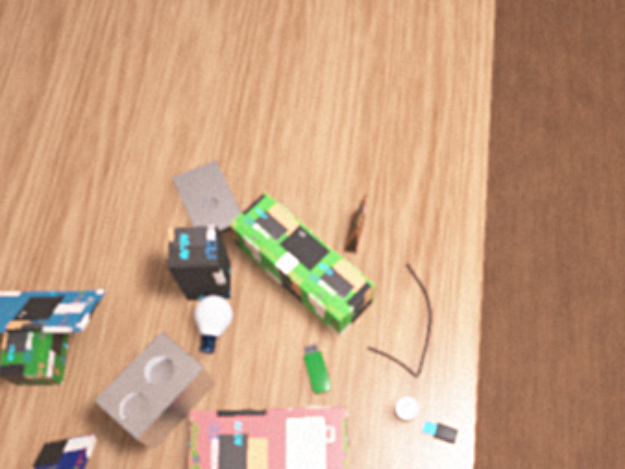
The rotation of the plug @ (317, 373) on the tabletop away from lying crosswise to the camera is 75 deg.
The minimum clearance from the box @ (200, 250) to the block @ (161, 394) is 5.3 cm.
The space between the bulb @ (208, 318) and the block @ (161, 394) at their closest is 1.2 cm.
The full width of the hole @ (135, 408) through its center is 2.7 cm.
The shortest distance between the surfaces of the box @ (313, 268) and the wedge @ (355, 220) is 2.2 cm.
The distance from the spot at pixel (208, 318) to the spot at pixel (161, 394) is 9.3 cm.
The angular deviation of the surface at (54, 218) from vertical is 90 deg.
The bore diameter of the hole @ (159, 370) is 2.7 cm.
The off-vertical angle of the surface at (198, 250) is 90 deg.
